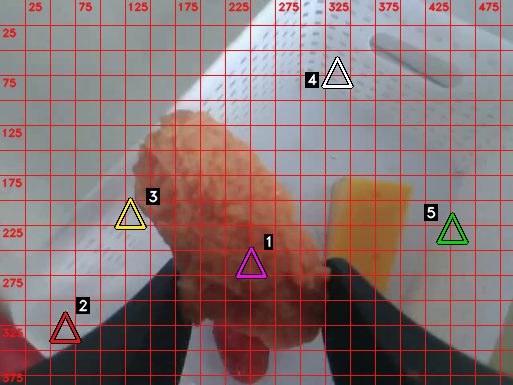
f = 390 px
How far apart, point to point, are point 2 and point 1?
About 9.1 cm, straight-line.
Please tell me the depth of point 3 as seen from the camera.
Roughly 17.5 cm.
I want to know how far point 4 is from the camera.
25.2 cm or so.
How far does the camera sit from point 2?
It's 14.6 cm away.
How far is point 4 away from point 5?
About 11.5 cm apart.
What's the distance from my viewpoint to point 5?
Estimated at 21.7 cm.
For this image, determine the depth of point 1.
Close to 9.6 cm.
